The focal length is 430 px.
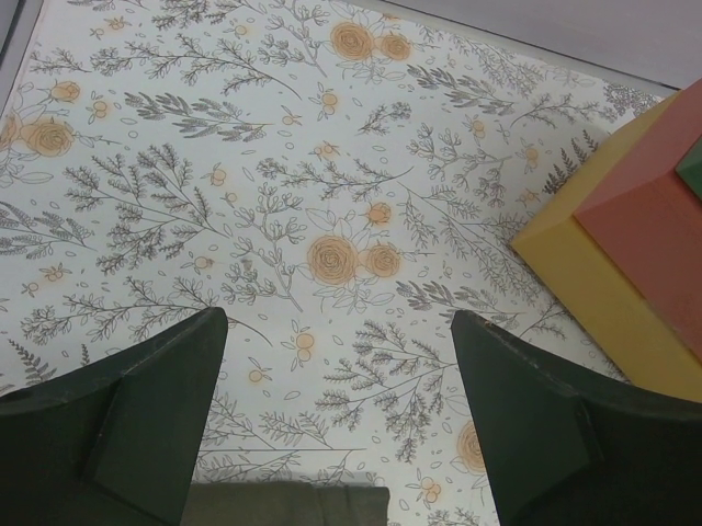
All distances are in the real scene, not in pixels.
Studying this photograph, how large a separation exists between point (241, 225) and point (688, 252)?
28.8 centimetres

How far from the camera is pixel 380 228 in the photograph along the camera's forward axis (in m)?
0.35

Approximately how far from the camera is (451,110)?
389 millimetres

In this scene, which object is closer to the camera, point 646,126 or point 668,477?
point 668,477

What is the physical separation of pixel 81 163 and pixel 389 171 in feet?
0.77

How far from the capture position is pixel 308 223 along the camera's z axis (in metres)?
0.34

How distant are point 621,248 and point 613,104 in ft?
0.79

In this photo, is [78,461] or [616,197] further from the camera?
[616,197]

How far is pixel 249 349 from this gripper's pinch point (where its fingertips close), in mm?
173

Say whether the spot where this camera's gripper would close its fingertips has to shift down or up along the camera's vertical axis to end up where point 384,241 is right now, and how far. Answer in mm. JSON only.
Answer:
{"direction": "up", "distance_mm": 38}

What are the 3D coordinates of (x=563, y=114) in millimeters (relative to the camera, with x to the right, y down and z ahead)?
(217, -150, 419)

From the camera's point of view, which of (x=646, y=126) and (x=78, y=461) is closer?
(x=78, y=461)

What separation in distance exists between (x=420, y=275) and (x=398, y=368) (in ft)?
0.25

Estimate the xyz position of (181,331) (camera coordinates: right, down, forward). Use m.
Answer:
(-0.044, 0.018, 0.118)

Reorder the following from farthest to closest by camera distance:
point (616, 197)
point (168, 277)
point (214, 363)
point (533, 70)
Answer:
point (533, 70), point (168, 277), point (616, 197), point (214, 363)

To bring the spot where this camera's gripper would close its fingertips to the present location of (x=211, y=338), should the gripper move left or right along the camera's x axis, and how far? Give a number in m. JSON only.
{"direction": "left", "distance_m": 0.040}

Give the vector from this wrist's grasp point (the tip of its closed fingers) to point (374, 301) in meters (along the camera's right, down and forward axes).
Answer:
(0.026, 0.009, 0.184)

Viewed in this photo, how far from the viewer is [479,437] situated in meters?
0.12

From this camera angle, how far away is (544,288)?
370 mm

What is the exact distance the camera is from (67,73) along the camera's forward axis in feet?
1.04

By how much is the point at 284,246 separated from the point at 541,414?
0.26m

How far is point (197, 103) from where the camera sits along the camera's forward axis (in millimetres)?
336

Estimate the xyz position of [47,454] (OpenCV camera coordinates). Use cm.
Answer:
(-4.3, 2.7, 6.1)

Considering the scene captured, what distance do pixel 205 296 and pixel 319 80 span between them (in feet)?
0.67

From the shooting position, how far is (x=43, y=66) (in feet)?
1.03

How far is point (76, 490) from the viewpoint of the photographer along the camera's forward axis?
6.9cm

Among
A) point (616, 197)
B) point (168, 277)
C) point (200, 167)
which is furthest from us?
point (200, 167)
